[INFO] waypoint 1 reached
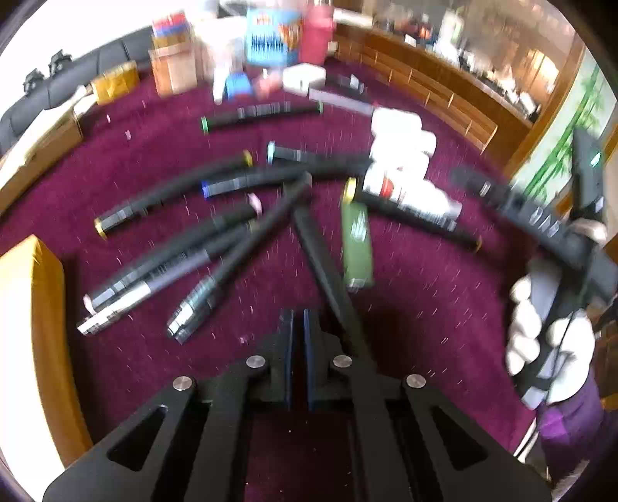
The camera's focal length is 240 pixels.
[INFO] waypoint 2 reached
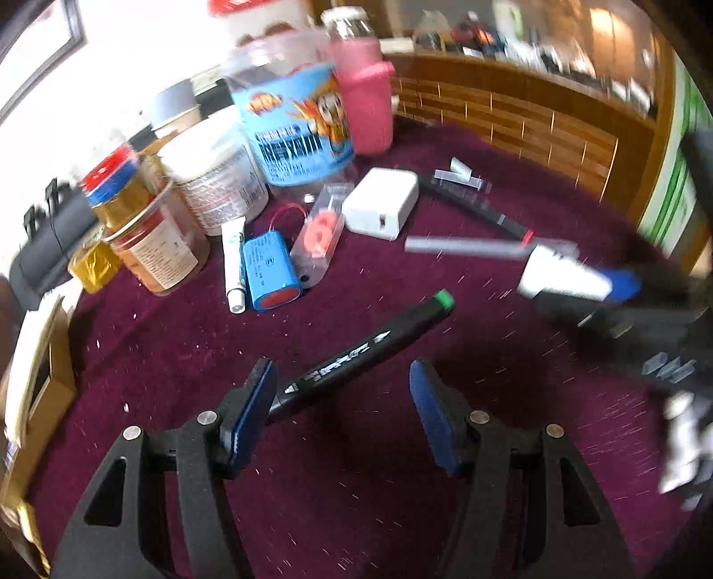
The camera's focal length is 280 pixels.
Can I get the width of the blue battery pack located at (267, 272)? 3.5 centimeters
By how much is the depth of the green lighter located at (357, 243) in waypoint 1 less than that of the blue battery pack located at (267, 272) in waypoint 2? 3.0 centimeters
